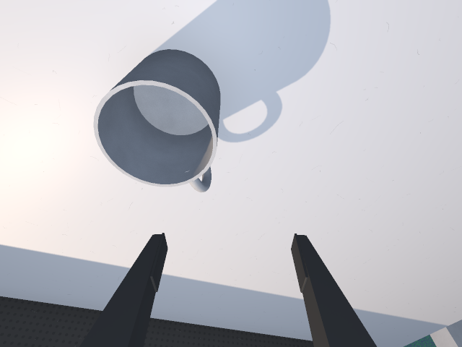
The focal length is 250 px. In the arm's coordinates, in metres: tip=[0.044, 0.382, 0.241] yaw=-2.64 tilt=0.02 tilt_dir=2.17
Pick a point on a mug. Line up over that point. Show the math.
Mug: pixel (162, 121)
Where the gripper would land: (229, 111)
Offset right in the image ≈ -0.073 m
Offset up in the image ≈ -0.011 m
Image right, in the arm's axes = (cos(yaw), sin(yaw)) = (cos(-2.64), sin(-2.64)) = (-0.877, -0.481)
Image up, in the arm's axes = (-sin(yaw), cos(yaw)) = (0.481, -0.877)
Move = offset right · image right + offset up · image up = -0.073 · (-0.877, -0.481) + (-0.011) · (0.481, -0.877) = (0.059, 0.045) m
Goal = tip + move = (0.044, 0.382) + (0.059, 0.045) = (0.103, 0.427) m
Length of the move = √(0.059² + 0.045²) = 0.074 m
Lined up before moving (within 0.02 m)? 0.074 ≥ 0.02, so no
